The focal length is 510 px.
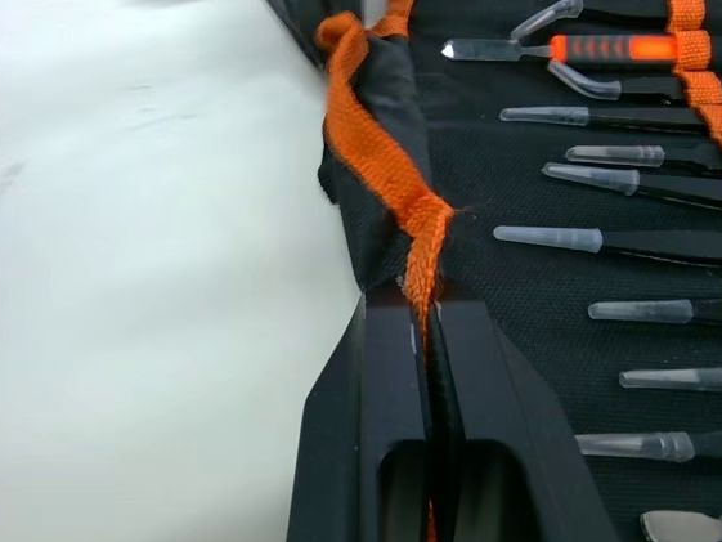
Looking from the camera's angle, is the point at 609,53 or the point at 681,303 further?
the point at 609,53

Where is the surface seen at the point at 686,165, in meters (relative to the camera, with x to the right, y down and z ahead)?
(0.092, -0.030, 0.140)

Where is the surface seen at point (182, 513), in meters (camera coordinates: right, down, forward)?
(-0.035, 0.047, 0.099)

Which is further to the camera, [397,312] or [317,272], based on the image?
[317,272]

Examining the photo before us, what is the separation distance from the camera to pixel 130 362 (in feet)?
0.368

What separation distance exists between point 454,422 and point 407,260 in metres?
0.050

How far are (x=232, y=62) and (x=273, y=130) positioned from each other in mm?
34

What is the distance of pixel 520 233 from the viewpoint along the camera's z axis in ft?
0.416

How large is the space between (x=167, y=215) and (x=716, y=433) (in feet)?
0.447

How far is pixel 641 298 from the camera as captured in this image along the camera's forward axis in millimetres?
120

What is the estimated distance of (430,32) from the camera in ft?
0.541

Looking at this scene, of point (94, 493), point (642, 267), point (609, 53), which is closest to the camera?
point (94, 493)

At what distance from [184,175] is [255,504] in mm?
85

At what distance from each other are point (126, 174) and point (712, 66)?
18.3 cm

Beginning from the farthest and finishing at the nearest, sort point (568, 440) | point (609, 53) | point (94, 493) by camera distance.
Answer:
point (609, 53)
point (94, 493)
point (568, 440)

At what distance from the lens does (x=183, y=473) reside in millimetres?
102

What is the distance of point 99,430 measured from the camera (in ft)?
0.347

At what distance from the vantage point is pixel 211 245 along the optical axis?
0.125m

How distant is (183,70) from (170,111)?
0.018m

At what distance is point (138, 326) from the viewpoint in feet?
0.381

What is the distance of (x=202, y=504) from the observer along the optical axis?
99 mm

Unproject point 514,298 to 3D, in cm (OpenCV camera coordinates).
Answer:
(3.6, 0.6, 11.9)

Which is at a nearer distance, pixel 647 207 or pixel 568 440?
pixel 568 440
